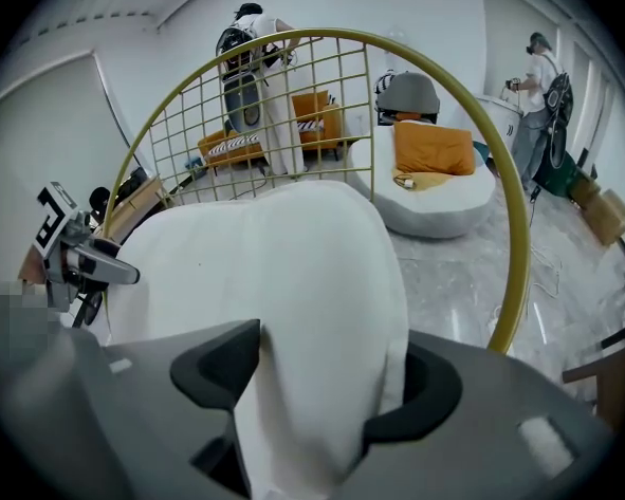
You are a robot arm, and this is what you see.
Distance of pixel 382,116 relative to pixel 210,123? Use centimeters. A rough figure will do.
roughly 249 centimeters
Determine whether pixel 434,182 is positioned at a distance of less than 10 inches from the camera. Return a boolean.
False
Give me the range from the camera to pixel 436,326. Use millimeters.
Depth: 507 millimeters.
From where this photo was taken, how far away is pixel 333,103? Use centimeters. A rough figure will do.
It's roughly 148 centimeters from the lens.
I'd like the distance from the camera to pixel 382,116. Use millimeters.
Roughly 1059 millimeters.
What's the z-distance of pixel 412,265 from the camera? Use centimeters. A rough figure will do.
Its depth is about 68 centimeters.
